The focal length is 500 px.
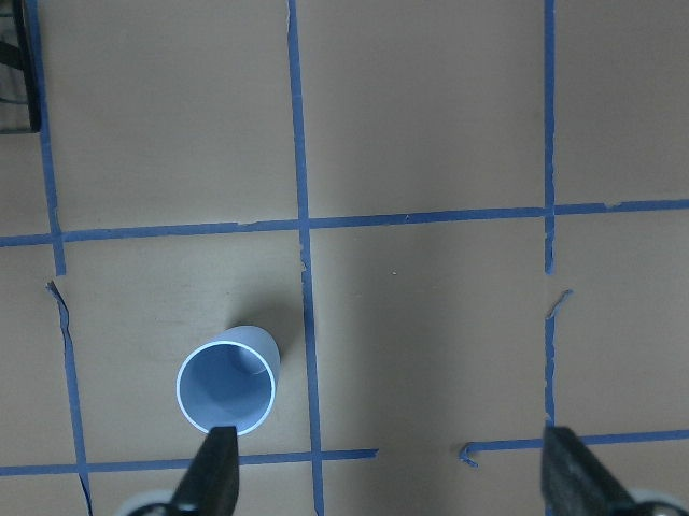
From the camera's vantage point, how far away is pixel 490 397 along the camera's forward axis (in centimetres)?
51.7

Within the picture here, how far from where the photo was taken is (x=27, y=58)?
0.46 meters

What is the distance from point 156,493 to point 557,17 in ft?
2.02

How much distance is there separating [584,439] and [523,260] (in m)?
0.20

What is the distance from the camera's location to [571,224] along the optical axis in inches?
19.38

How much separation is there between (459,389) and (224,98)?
0.37 m

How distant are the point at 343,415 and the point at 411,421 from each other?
0.07m

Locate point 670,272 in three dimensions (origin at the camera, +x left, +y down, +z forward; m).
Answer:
(-0.315, 0.015, 0.501)

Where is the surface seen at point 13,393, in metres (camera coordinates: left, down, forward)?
(0.345, 0.139, 0.508)

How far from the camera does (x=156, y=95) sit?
1.534 ft

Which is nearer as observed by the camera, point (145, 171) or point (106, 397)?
point (145, 171)

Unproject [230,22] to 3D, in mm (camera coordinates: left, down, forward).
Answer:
(112, -215, 459)

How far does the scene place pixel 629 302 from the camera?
50.5 centimetres

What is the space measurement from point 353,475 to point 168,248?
30.1cm

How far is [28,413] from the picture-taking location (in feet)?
1.68

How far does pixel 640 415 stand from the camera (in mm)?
522

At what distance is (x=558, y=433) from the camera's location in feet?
0.42

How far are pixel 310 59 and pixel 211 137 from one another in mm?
117

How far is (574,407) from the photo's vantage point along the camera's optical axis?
0.52 m

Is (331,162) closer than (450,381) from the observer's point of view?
Yes

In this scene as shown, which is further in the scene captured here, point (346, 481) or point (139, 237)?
point (346, 481)
